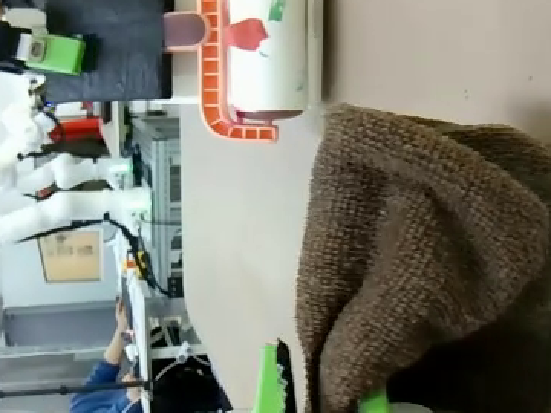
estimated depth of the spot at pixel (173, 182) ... 81.5 inches
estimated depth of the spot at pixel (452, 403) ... 5.9 inches
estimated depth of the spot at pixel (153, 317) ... 88.3 inches
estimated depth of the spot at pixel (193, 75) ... 13.2 inches
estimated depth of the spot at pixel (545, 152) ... 5.5 inches
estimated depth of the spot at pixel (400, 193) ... 4.7 inches
